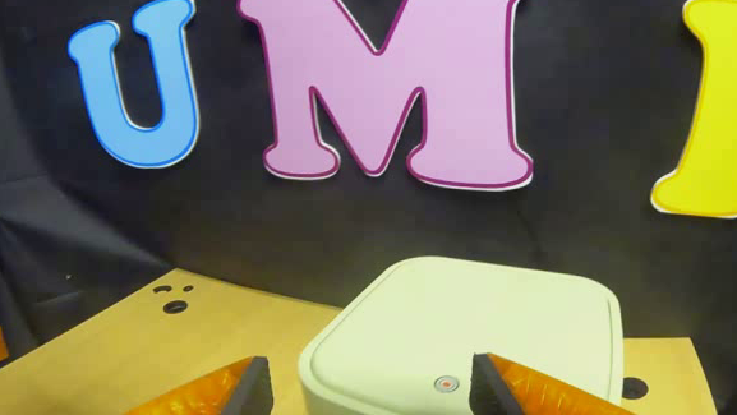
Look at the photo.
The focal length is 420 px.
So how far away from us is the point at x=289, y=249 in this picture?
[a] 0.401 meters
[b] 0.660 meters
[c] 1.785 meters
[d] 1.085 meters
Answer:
[b]
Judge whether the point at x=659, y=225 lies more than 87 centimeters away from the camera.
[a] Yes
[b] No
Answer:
[b]
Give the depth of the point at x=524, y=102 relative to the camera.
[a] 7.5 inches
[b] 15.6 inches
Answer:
[b]
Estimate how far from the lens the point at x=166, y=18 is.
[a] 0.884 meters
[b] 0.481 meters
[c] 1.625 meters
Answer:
[b]
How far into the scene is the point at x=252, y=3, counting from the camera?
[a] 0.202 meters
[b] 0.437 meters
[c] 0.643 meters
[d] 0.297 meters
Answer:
[b]
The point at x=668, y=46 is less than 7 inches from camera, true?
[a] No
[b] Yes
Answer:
[a]
